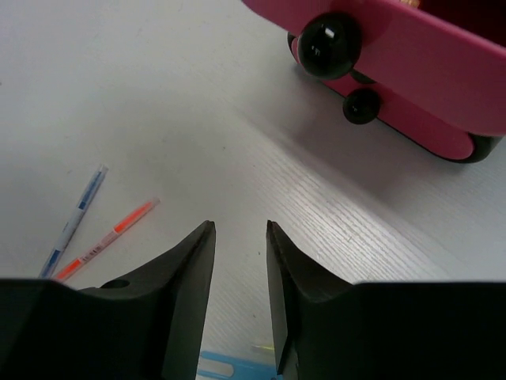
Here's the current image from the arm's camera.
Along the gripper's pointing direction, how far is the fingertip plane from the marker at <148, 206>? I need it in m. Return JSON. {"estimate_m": 0.109}
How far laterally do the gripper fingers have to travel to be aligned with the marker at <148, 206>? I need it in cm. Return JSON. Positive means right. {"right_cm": -10.2}
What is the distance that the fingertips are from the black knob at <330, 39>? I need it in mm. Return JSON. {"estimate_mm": 97}
